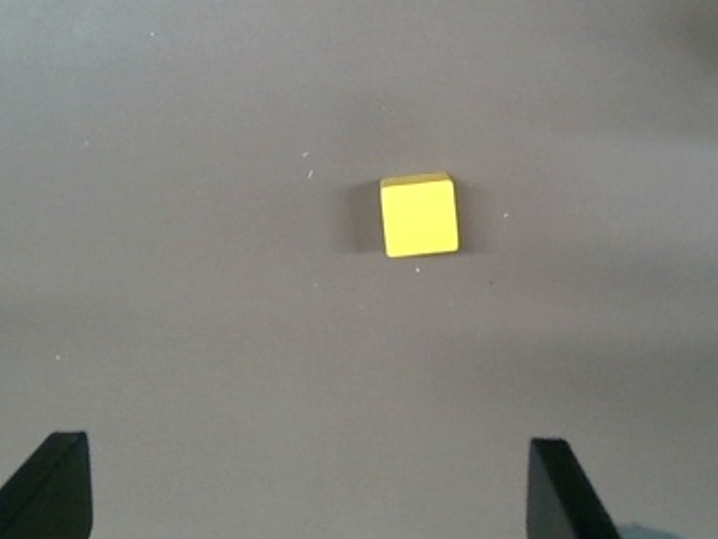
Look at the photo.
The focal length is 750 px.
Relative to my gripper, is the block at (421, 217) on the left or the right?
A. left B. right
B
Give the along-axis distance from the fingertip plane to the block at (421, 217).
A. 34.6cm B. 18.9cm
A
